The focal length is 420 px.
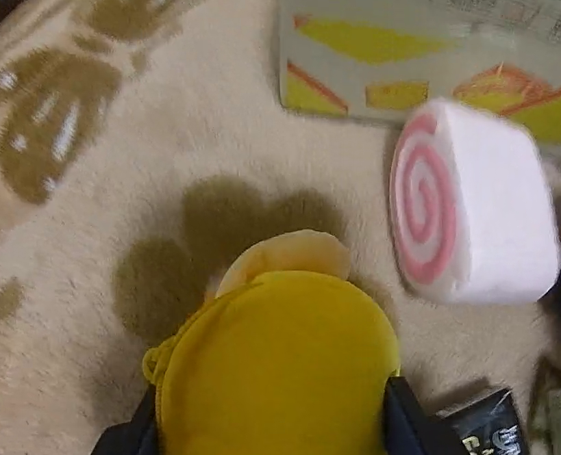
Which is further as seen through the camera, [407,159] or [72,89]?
[72,89]

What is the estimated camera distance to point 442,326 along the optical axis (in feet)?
0.56

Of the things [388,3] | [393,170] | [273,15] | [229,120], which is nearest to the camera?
[388,3]

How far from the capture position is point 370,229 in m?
0.18

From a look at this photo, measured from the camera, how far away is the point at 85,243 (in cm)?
17.8

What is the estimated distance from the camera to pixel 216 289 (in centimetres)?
17.1

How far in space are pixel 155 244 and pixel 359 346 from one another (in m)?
0.10

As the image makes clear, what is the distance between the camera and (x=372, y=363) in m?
0.11

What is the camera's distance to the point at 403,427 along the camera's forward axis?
0.307 ft

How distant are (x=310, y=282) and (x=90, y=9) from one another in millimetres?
248

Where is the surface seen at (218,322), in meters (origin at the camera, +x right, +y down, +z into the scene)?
(-0.016, 0.025, 0.109)

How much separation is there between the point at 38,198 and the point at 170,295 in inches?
3.87

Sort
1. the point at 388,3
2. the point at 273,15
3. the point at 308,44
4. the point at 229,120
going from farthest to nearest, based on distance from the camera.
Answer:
the point at 273,15, the point at 229,120, the point at 308,44, the point at 388,3

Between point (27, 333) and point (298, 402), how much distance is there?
0.436ft

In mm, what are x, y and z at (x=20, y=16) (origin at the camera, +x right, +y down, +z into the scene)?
(-205, -177, 261)

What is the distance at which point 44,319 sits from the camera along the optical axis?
0.16m

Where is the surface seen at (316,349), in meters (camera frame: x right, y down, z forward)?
(0.010, 0.032, 0.109)

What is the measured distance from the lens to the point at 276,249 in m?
0.14

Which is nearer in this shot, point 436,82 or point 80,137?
point 436,82

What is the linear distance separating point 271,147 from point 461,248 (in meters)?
0.10

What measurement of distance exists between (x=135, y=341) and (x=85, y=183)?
83mm

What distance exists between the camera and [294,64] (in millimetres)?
162

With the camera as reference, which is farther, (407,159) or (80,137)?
(80,137)
